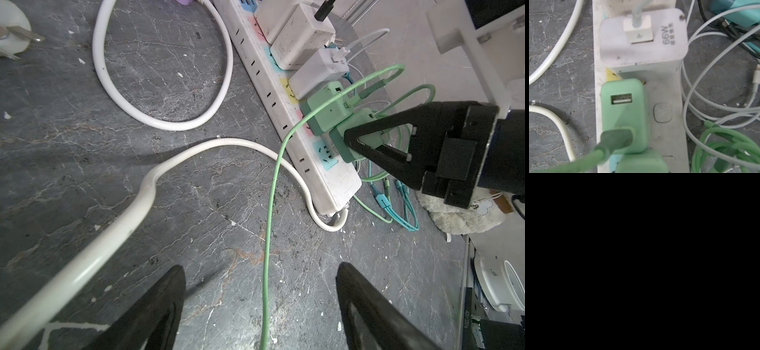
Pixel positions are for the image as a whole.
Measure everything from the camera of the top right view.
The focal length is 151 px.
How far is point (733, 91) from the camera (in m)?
0.160
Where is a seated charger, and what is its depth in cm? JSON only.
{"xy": [623, 112], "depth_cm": 8.6}
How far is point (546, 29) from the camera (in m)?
0.178
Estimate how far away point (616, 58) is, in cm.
8.6
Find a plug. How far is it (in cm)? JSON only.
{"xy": [641, 169], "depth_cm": 7.1}
